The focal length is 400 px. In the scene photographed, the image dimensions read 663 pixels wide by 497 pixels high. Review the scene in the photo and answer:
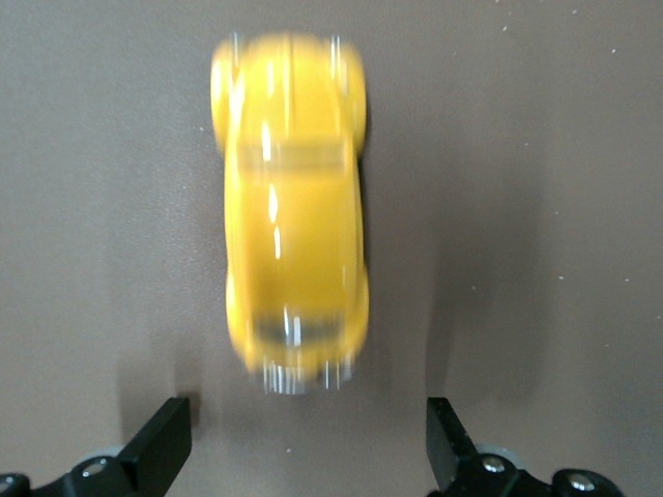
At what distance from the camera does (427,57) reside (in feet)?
0.459

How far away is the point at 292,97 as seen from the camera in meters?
0.109

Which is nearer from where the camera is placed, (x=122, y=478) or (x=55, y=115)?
(x=122, y=478)

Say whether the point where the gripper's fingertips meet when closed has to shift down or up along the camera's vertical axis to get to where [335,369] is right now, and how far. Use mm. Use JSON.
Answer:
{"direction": "up", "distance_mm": 19}

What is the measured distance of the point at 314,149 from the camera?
112mm

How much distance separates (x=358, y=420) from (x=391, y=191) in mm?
87

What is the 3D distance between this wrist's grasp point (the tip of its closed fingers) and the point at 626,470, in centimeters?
13.4

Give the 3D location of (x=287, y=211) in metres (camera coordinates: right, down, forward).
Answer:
(-0.013, -0.011, 0.111)

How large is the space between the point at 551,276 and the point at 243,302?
0.116m

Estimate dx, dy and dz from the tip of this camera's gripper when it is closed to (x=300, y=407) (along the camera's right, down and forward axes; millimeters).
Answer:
(-2, -5, -16)

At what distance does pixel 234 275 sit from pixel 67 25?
0.098 meters

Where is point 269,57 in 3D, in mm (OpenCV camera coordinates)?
(-18, -53, 109)

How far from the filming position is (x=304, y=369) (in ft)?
0.394

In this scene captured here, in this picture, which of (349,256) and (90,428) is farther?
(90,428)

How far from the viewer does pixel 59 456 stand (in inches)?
5.57

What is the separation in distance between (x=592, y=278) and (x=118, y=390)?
0.181m

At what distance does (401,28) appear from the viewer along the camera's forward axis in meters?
0.138

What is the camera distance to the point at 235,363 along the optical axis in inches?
5.69

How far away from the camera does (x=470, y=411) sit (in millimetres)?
155

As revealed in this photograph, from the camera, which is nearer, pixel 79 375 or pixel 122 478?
pixel 122 478

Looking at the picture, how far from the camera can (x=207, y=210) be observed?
0.138 m

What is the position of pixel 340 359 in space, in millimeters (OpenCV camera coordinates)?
(2, 33, 124)

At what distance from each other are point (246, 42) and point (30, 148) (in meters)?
0.079

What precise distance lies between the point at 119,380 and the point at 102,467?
4.1cm

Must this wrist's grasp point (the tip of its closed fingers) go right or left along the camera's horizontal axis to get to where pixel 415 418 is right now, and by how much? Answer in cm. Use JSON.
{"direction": "right", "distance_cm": 4.2}
